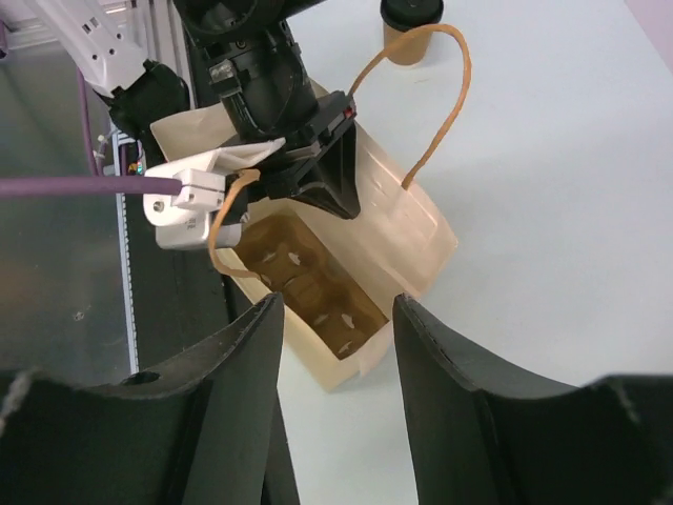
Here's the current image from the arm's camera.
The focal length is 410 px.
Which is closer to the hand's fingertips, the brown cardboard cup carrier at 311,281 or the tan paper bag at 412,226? Should be the tan paper bag.
